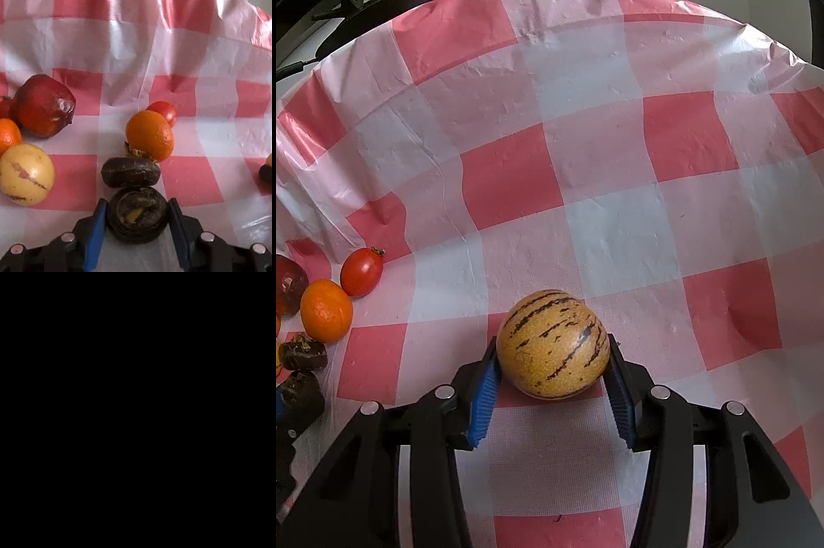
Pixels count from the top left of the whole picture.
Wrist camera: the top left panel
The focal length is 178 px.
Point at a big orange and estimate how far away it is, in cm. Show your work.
Position in the image: (150, 136)
Endpoints: (128, 122), (174, 146)
Span in pixels = √((174 - 128)² + (146 - 122)²) = 52 px
Real span ≈ 4.2 cm
Distance = focal length × real span / span in pixels = 178 × 4.2 / 52 = 14.4 cm
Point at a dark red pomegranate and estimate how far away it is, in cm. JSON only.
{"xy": [46, 105], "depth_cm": 13.3}
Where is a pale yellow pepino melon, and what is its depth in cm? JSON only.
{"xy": [25, 174], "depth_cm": 9.3}
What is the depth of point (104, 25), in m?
0.119
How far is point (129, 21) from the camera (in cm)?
11.8
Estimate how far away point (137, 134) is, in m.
0.138
